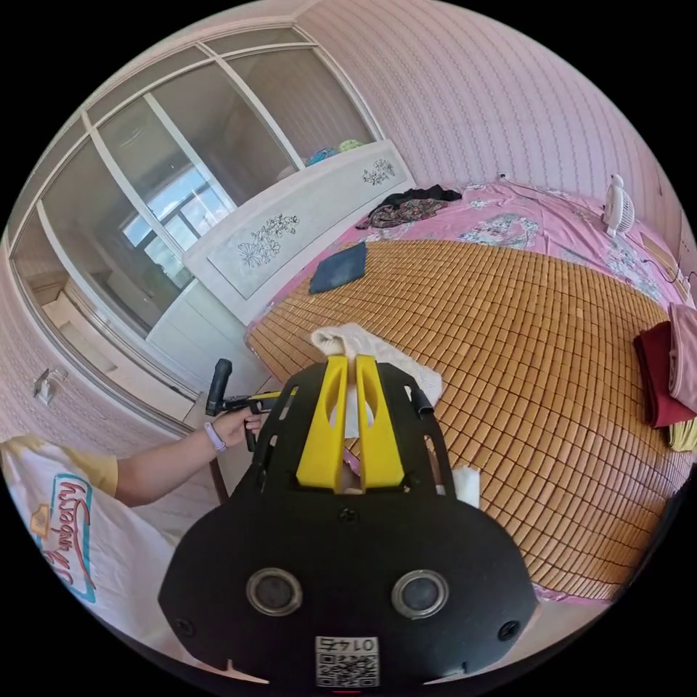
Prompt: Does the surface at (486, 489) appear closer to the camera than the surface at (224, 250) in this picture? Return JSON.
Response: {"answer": true}

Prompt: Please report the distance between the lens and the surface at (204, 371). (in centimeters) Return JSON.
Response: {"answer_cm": 113.2}

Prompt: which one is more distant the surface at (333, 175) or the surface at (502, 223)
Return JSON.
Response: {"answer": "surface at (333, 175)"}

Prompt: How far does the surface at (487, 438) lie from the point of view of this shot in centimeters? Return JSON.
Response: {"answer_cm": 28.5}

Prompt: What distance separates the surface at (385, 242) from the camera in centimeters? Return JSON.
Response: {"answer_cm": 91.0}

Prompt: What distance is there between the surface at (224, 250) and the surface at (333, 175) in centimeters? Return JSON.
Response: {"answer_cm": 84.4}

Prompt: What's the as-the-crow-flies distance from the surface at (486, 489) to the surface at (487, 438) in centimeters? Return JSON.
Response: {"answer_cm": 8.7}

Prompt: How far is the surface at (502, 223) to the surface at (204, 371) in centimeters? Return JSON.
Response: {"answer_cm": 182.4}

